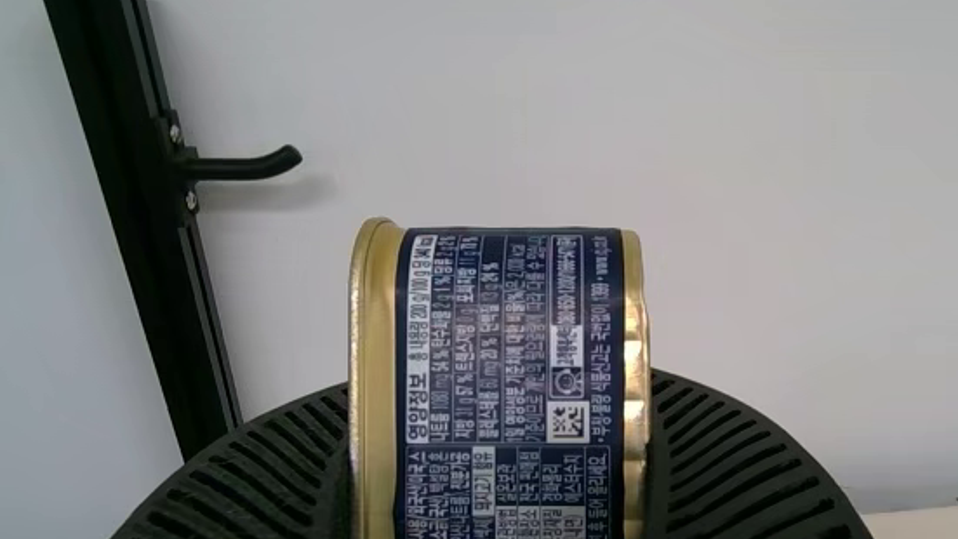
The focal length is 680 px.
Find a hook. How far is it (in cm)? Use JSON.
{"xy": [195, 167], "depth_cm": 44.0}
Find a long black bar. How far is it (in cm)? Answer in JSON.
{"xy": [98, 14], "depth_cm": 37.1}
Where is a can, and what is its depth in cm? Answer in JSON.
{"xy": [499, 353], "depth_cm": 10.4}
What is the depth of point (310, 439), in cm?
11.0
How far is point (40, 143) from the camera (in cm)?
44.7
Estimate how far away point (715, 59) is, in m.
0.485
